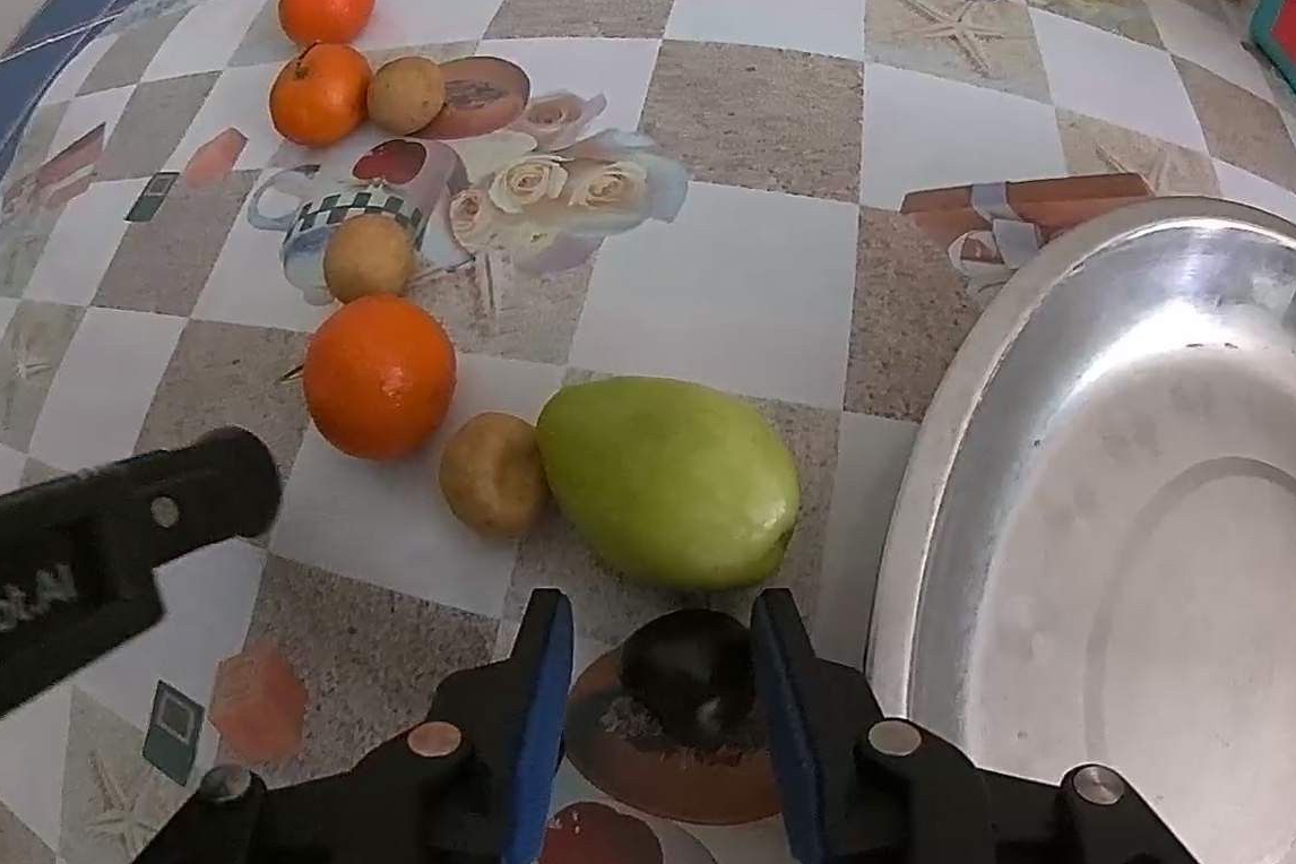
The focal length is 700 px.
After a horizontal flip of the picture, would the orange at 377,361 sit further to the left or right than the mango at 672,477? right
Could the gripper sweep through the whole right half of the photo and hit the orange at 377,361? no
